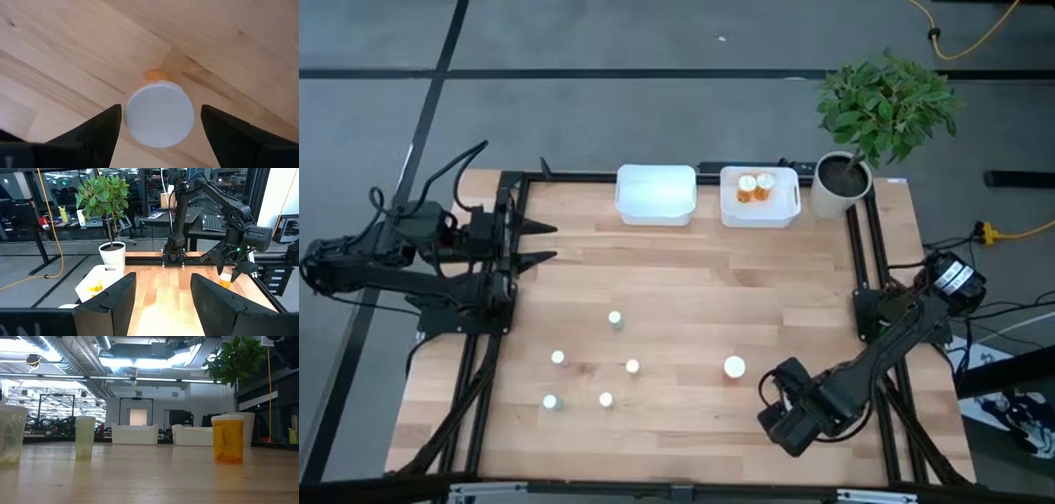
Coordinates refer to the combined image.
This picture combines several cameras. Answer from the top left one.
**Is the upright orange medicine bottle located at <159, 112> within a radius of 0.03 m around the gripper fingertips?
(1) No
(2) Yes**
(2) Yes

